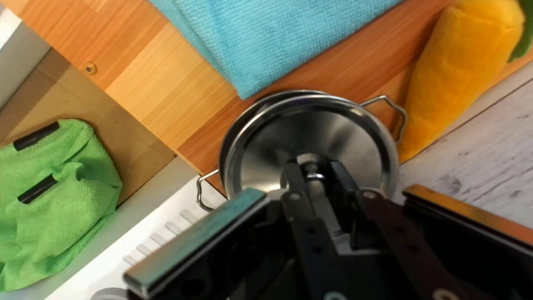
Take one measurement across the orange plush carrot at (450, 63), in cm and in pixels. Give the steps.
Real span: about 4.4 cm
Endpoints: (428, 40), (480, 94)
Span in the image = sqrt((480 - 428)^2 + (94 - 40)^2) = 75 px
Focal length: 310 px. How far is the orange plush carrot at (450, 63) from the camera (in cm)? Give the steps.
Depth = focal length * real span / span in the image = 310 * 4.4 / 75 = 18.2 cm
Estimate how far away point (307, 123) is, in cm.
18.0
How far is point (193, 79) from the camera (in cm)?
20.5
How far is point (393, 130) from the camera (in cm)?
23.0
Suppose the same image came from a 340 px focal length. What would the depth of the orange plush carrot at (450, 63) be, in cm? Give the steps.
Depth = focal length * real span / span in the image = 340 * 4.4 / 75 = 19.9 cm
